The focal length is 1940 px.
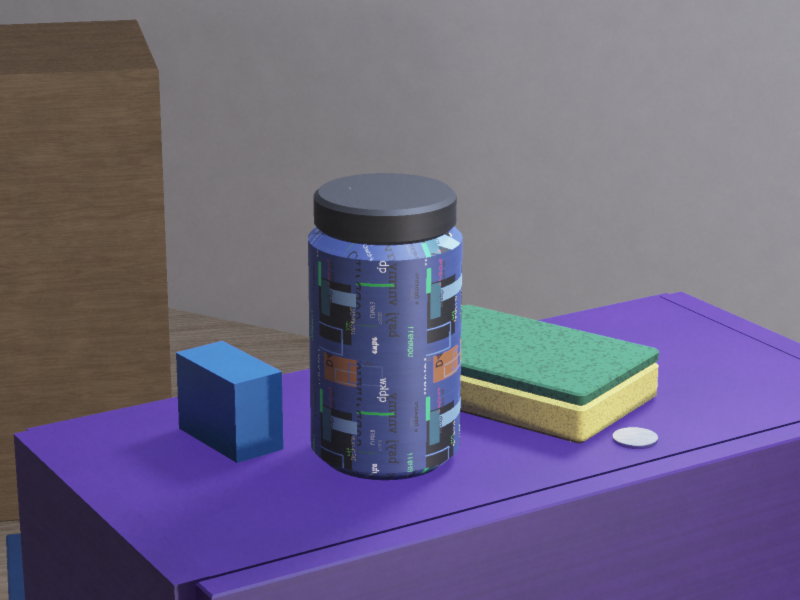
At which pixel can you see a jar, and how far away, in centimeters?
(385, 325), 78.8 centimeters

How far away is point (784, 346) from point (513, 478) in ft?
0.704

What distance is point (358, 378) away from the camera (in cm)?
79.7

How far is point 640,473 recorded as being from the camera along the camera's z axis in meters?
0.824

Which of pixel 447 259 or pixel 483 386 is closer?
pixel 447 259

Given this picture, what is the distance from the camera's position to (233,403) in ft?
2.708

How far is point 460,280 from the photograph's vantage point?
0.808 metres

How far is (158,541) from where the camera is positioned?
2.497ft

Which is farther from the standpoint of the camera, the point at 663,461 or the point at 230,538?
the point at 663,461

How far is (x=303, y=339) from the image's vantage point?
14.654 feet

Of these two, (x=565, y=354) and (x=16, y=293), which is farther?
(x=16, y=293)

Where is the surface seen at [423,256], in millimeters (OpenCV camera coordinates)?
(10, -18, 783)

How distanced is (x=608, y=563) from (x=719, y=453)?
72 millimetres

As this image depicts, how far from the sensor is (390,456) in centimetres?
80.7

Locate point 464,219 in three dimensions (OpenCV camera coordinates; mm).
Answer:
(139, -174, 4184)

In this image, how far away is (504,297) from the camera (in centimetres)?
419.1

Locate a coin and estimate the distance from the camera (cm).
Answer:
(635, 438), 85.5 cm

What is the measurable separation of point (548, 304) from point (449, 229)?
336.0cm

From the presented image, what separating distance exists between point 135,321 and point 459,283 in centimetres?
271.9
